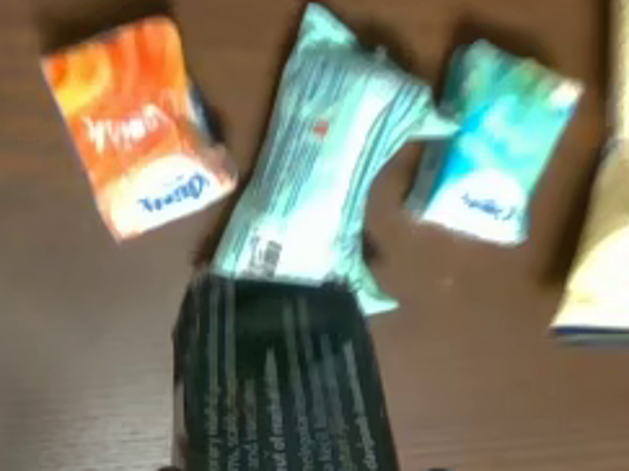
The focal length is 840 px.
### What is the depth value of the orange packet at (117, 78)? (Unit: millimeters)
Around 303 millimeters.

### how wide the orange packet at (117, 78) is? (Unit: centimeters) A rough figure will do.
The orange packet at (117, 78): about 5 centimeters.

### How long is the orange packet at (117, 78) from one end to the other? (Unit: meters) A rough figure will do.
Probably 0.07 meters.

